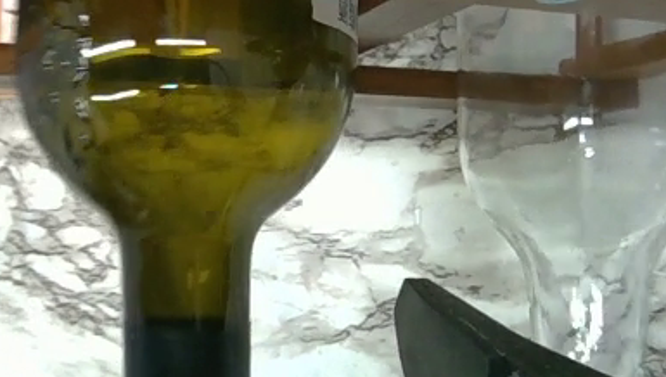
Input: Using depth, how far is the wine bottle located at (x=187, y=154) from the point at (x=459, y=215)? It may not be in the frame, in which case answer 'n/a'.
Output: From the wine bottle located at (x=187, y=154) to the point at (x=459, y=215) it is 171 mm.
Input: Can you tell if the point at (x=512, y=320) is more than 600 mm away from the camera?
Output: No.
